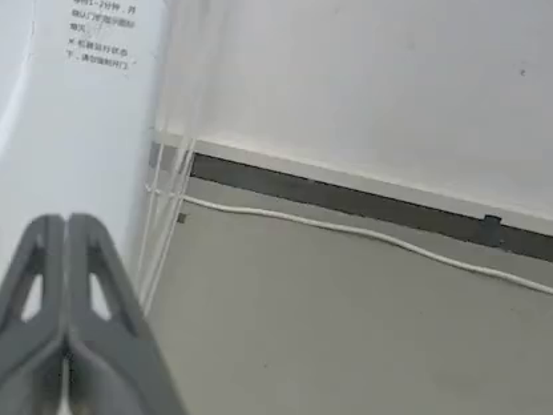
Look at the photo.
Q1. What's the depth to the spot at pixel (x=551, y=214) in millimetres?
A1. around 975 mm

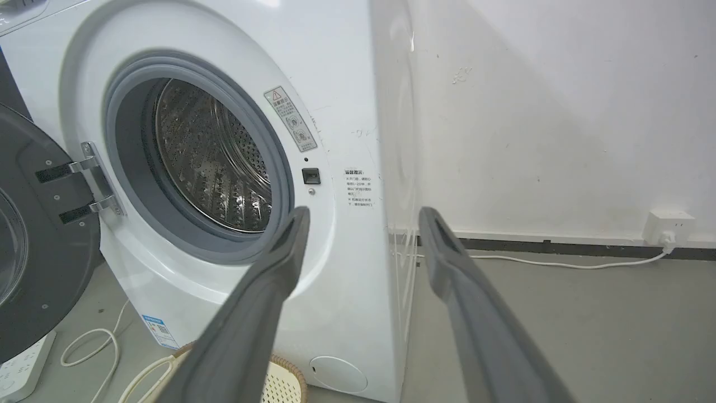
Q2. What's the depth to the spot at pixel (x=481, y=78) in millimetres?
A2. around 709 mm

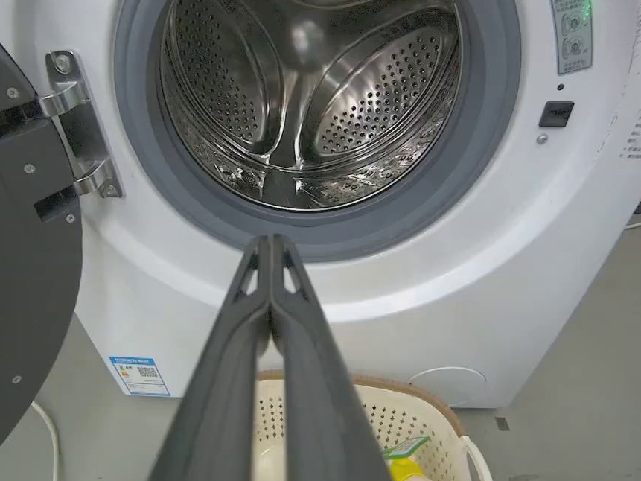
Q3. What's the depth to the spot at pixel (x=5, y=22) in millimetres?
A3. around 238 mm

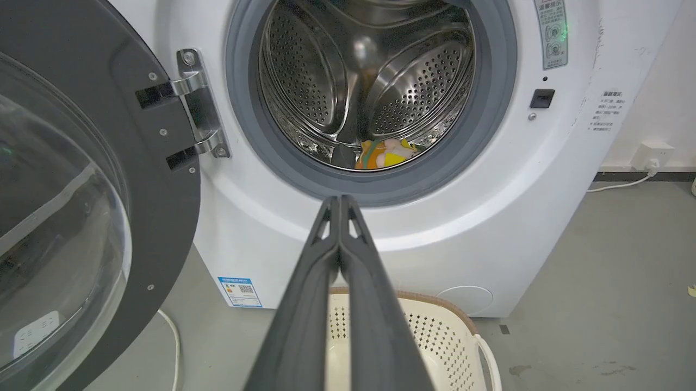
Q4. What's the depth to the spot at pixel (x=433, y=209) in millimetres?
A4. around 413 mm

